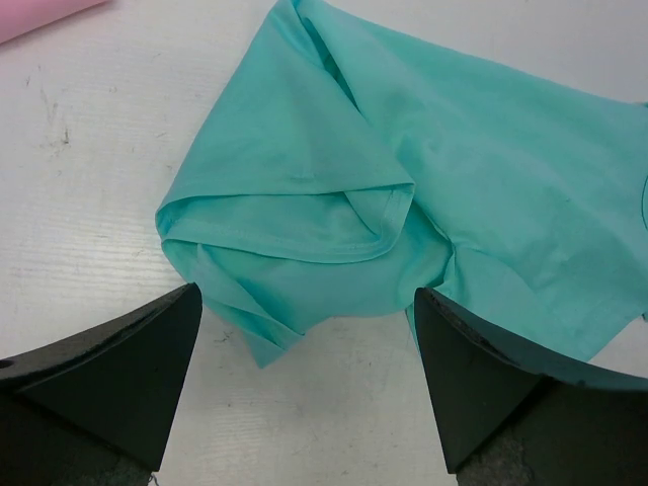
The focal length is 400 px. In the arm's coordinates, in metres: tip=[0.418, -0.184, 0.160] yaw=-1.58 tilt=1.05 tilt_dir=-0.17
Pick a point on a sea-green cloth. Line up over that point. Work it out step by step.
Sea-green cloth: pixel (368, 164)
Spot straight below the gripper: (262, 298)
Error right in the image ≈ 0.070 m
Error up in the image ≈ 0.097 m
Image right, in the arm's axes = (cos(yaw), sin(yaw)) = (cos(-1.58), sin(-1.58)) = (-0.009, -1.000)
Image up, in the arm's axes = (-sin(yaw), cos(yaw)) = (1.000, -0.009)
Move = error right · image right + error up · image up = 0.070 · (-0.009, -1.000) + 0.097 · (1.000, -0.009) = (0.096, -0.071) m
Target = tip + move = (0.418, -0.184) + (0.096, -0.071) = (0.514, -0.255) m
Distance to move = √(0.096² + (-0.071)²) = 0.119 m
Lined up before the move (within 0.02 m)? 0.119 ≥ 0.02, so no
